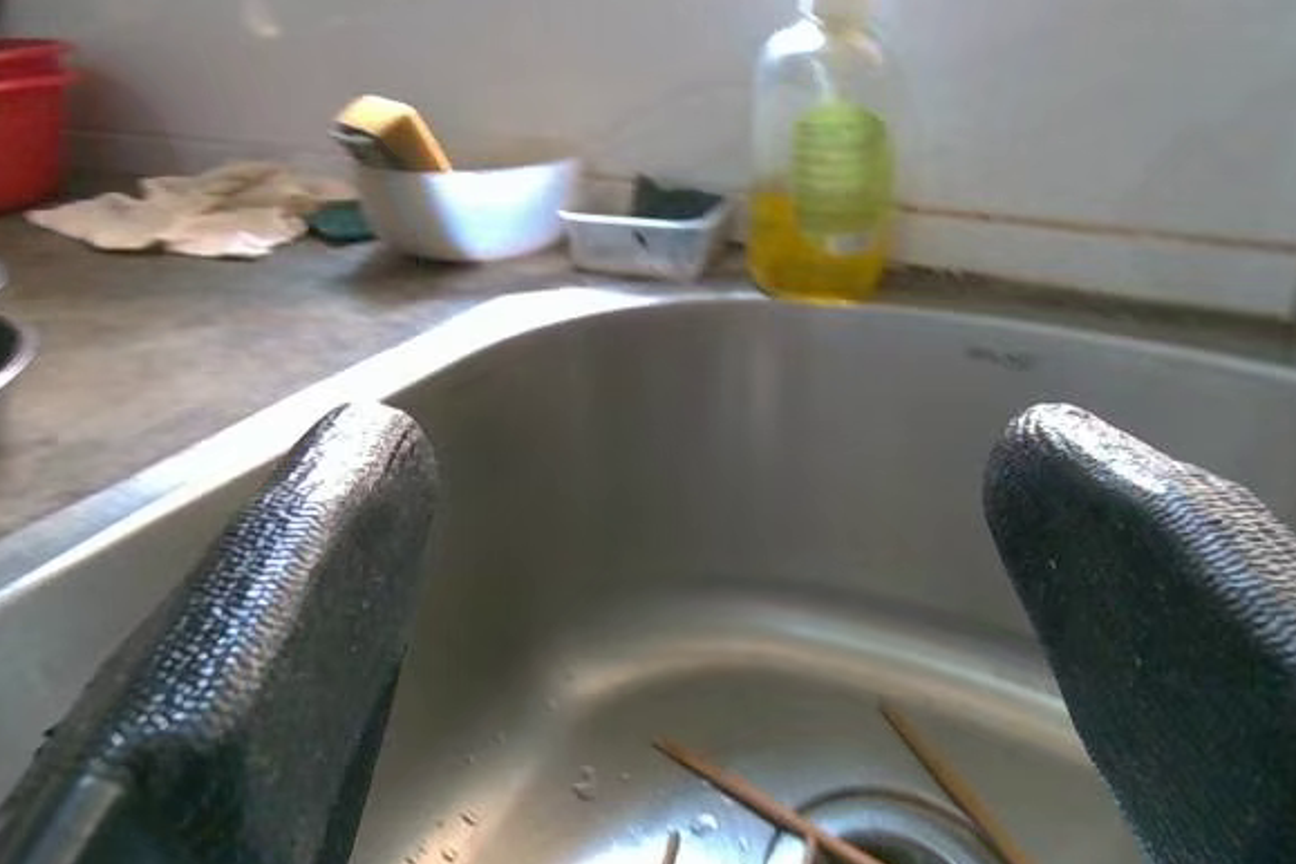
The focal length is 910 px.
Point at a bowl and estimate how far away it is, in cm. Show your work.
Pixel: (489, 213)
Endpoints: (367, 216), (559, 207)
Size in pixels = √((559 - 367)² + (216 - 207)²) = 192 px
Actual size ≈ 11.0 cm
Distance from the camera = focal length · actual size / size in pixels = 910 · 11.0 / 192 = 52.1 cm
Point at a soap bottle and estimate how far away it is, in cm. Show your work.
Pixel: (827, 97)
Endpoints: (755, 85), (898, 92)
Size in pixels = √((898 - 755)² + (92 - 85)²) = 143 px
Actual size ≈ 6.6 cm
Distance from the camera = focal length · actual size / size in pixels = 910 · 6.6 / 143 = 42.0 cm
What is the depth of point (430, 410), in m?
0.372
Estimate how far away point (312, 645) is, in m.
0.067
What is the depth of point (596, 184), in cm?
54.2
